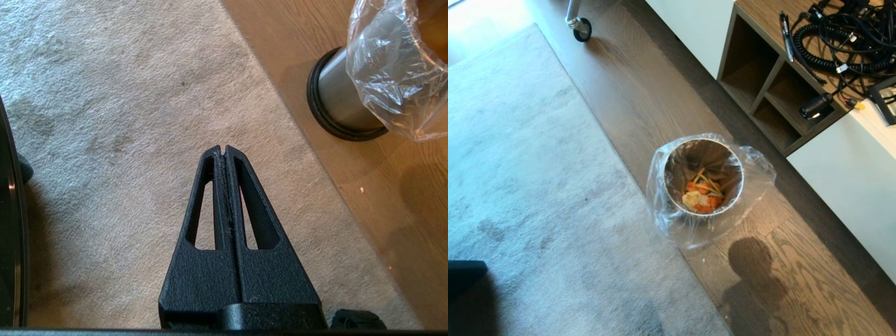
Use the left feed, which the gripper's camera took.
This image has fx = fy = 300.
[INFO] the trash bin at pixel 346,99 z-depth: 66.0 centimetres.
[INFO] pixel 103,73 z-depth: 70.1 centimetres.
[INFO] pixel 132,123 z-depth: 69.0 centimetres.
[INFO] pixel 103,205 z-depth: 65.3 centimetres.
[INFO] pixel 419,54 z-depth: 43.2 centimetres.
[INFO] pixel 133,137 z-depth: 68.5 centimetres.
